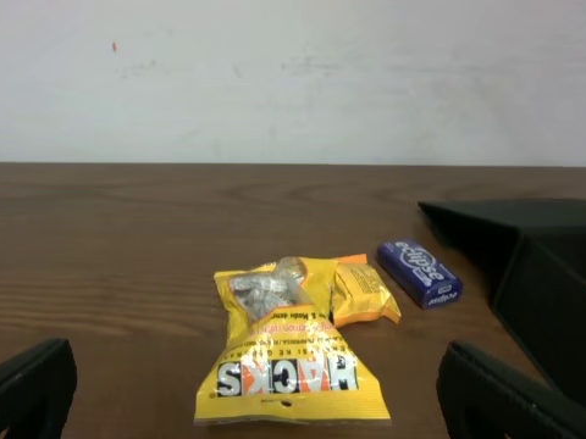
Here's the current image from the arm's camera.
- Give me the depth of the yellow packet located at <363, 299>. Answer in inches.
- 12.5 in
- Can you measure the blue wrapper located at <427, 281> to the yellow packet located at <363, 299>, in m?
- 0.067 m
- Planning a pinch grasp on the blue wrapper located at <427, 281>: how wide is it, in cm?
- 4.0 cm
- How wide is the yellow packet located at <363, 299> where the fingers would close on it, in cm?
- 4.8 cm
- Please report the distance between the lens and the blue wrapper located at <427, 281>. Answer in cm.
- 33.9 cm
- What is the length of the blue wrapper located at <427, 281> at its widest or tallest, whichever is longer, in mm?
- 76 mm
